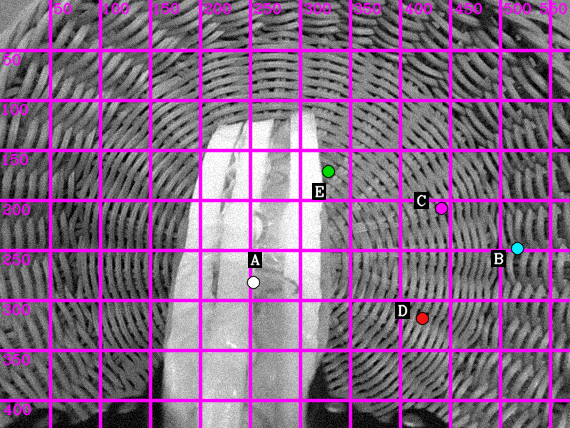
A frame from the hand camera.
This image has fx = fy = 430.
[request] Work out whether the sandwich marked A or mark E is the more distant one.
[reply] Mark E.
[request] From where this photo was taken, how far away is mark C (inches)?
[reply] 8 inches.
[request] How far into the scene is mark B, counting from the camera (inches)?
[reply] 8 inches.
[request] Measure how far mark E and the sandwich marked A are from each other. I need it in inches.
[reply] 4 inches.
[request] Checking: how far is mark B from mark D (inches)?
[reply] 2 inches.
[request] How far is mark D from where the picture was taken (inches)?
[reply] 9 inches.
